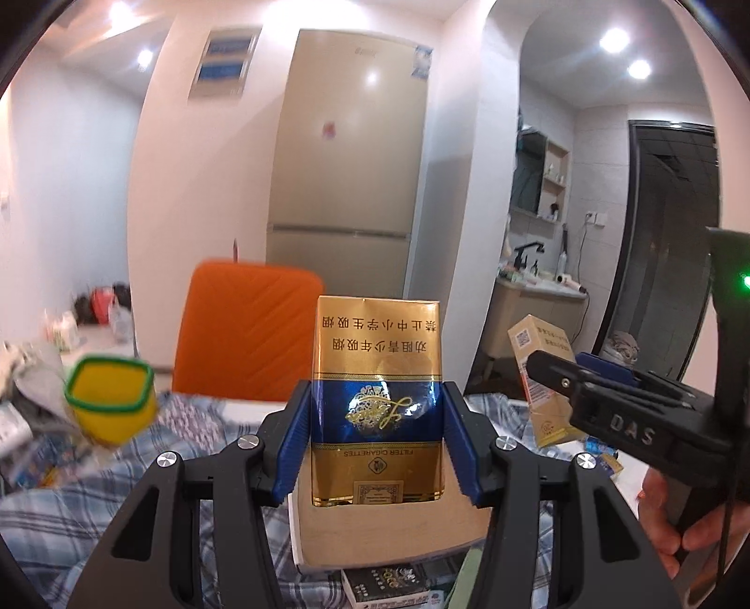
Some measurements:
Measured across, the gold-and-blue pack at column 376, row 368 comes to 5 centimetres.
